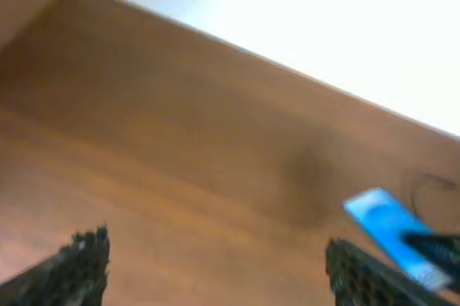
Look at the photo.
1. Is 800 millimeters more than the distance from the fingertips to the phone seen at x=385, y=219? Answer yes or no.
yes
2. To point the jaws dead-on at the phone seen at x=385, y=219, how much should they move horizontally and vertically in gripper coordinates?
right: 240 millimeters / down: 195 millimeters
